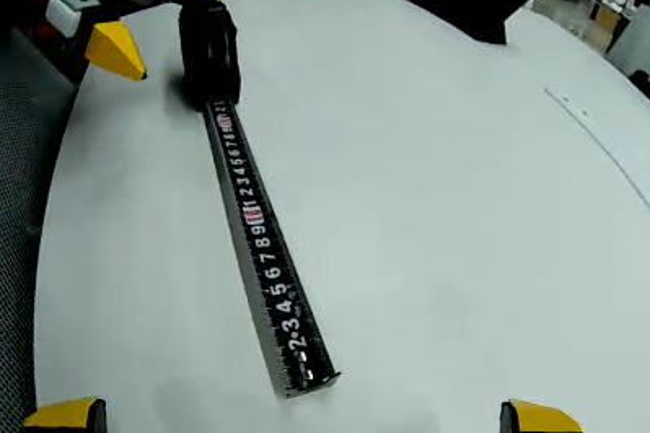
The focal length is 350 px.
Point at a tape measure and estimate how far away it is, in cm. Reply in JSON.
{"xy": [279, 301], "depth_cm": 16.5}
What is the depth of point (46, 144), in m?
0.264
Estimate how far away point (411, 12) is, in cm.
44.6
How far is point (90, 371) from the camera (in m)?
0.148
